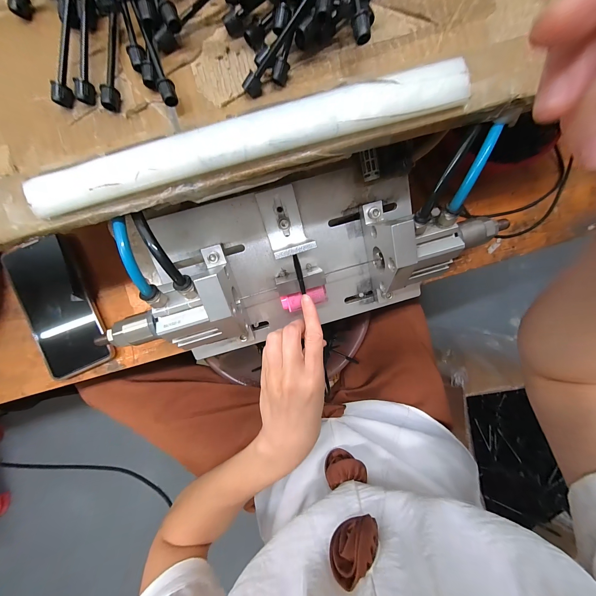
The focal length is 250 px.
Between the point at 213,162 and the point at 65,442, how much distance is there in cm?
167.3

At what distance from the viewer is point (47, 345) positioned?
0.304 meters

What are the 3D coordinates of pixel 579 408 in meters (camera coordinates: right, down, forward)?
(0.238, 0.094, 0.212)

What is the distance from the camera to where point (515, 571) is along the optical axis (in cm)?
16.7

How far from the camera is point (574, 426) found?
213 millimetres

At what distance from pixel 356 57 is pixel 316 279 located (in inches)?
6.54

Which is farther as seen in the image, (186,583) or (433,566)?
(186,583)

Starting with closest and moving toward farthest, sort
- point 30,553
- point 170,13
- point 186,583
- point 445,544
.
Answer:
point 170,13 → point 445,544 → point 186,583 → point 30,553

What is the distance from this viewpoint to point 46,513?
135.1 centimetres

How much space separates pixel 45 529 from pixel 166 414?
1841mm

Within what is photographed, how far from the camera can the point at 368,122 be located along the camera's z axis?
0.161 metres

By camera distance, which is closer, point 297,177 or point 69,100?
point 69,100

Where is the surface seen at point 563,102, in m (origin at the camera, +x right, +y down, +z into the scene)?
(0.084, -0.061, 0.079)

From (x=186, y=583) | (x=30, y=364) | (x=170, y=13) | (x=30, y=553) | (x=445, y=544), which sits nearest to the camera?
(x=170, y=13)

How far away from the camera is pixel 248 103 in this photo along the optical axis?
0.562ft

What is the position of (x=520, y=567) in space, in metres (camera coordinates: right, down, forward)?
(0.148, 0.179, 0.167)

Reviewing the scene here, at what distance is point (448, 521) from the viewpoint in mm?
198

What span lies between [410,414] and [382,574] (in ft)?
0.774

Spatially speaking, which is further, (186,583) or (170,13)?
(186,583)

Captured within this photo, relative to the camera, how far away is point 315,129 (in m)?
0.160

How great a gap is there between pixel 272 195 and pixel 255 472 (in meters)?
0.274

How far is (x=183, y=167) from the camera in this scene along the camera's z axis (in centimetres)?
16.0

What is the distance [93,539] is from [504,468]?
7.002 ft
